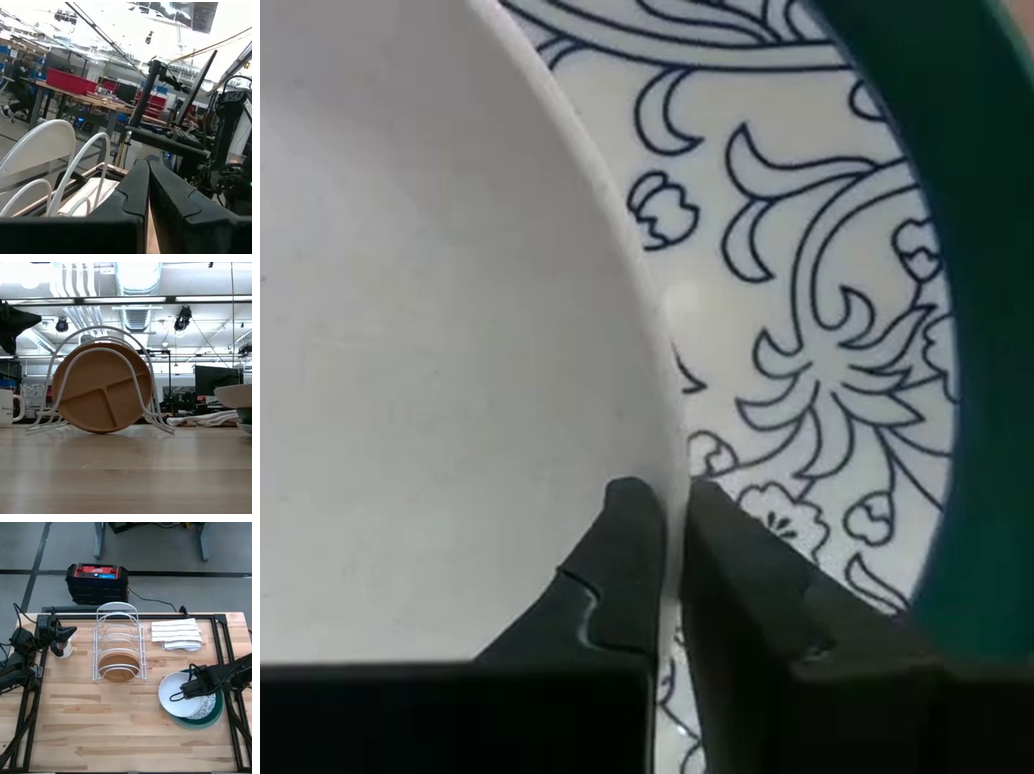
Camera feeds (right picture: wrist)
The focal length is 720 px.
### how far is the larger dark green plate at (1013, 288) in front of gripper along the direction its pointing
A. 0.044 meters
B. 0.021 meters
A.

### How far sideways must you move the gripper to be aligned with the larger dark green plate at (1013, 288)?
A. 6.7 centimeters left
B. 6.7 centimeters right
B.

